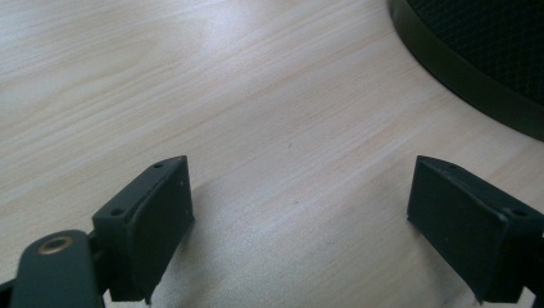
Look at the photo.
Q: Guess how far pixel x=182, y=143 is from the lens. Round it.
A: approx. 0.12 m
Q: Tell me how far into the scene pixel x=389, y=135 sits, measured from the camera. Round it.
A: approx. 0.12 m
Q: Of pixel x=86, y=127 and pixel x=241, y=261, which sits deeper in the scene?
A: pixel x=86, y=127
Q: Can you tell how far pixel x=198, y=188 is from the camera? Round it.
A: approx. 0.11 m
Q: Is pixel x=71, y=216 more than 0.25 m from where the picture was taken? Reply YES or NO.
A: NO
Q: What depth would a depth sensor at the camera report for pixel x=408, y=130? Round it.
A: approx. 0.13 m
